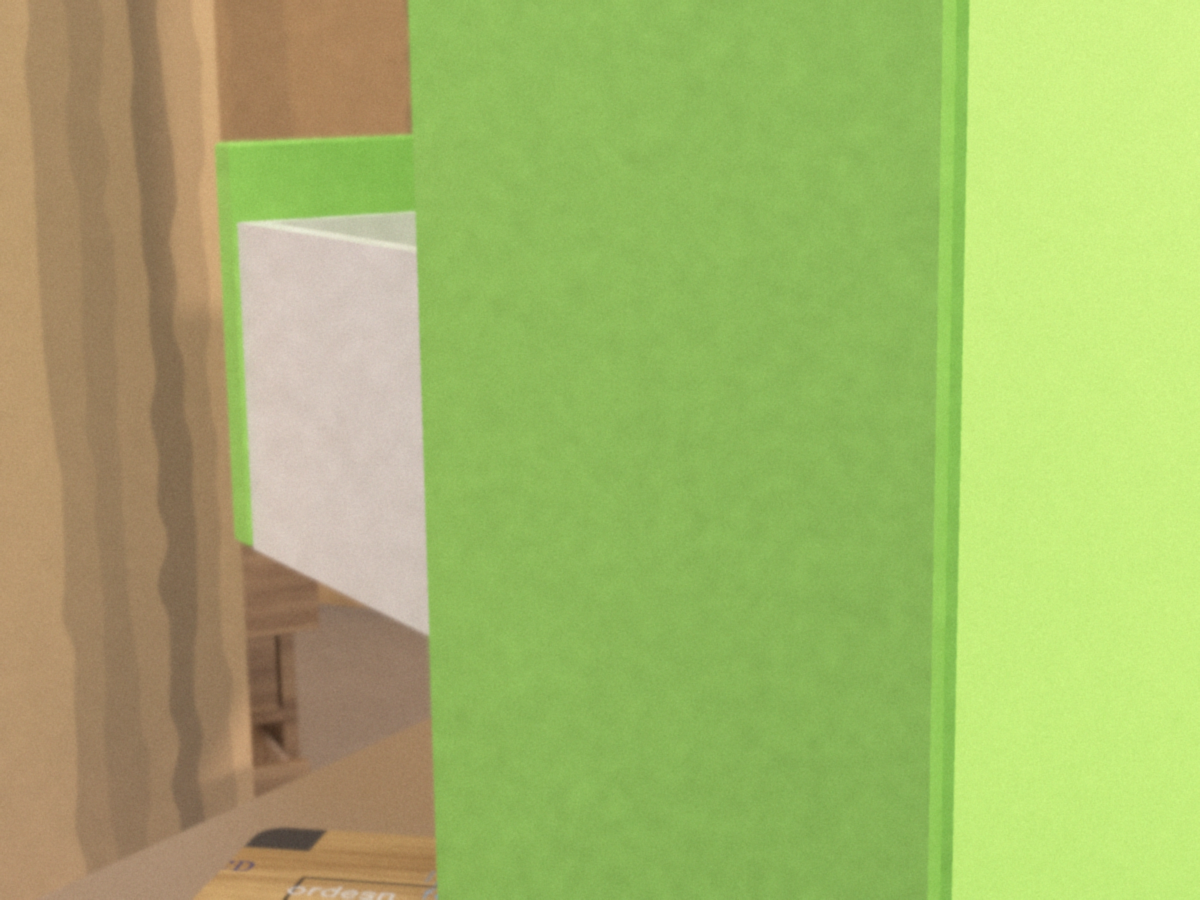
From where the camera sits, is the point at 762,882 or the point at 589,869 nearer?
the point at 762,882

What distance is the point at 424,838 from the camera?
0.870 m

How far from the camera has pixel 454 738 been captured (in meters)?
0.580

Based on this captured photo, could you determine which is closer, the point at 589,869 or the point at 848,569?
the point at 848,569

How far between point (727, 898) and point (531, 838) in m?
0.091

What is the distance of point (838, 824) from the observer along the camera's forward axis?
432 mm

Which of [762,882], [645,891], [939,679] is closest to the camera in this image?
[939,679]

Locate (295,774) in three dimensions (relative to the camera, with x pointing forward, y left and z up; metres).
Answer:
(2.082, 0.311, -0.331)

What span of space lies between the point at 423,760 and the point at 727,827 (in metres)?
0.521

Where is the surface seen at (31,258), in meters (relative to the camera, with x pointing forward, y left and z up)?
(1.015, 0.283, 0.095)

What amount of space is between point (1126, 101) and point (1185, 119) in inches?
0.69

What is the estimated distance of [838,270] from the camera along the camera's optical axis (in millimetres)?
410

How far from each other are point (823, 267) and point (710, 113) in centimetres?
4.9

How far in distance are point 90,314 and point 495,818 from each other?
1.858ft

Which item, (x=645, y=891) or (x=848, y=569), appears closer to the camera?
(x=848, y=569)

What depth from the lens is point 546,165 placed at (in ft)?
1.642

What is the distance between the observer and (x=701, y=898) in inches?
18.92

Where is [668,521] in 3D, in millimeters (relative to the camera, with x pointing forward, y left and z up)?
(473, -16, -17)

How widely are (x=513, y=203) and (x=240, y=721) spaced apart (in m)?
0.720

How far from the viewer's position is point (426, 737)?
3.298ft

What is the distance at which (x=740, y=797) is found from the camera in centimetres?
46.2

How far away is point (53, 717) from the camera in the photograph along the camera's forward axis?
1056 millimetres

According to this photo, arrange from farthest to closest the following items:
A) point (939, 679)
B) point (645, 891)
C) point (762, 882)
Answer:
point (645, 891) → point (762, 882) → point (939, 679)
